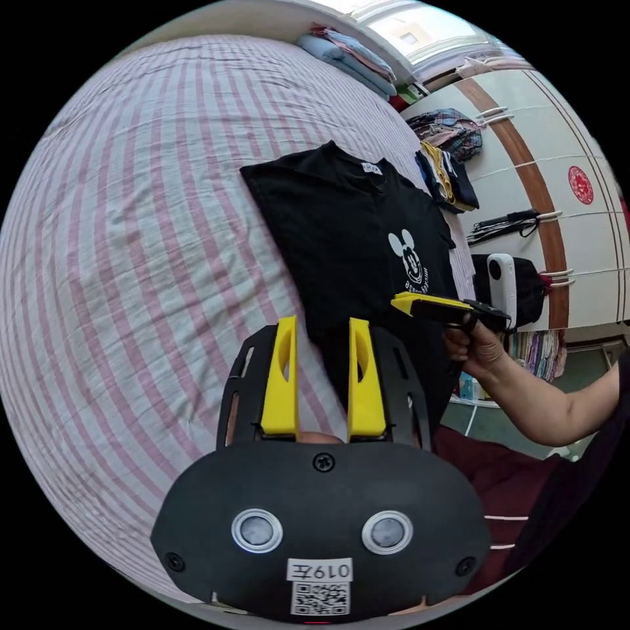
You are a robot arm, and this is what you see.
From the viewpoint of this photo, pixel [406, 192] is 373 millimetres away.
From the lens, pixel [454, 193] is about 469 millimetres away.
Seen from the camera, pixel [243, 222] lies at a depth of 164 millimetres.
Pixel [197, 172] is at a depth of 135 millimetres.
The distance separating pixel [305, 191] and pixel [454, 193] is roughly 652 millimetres.
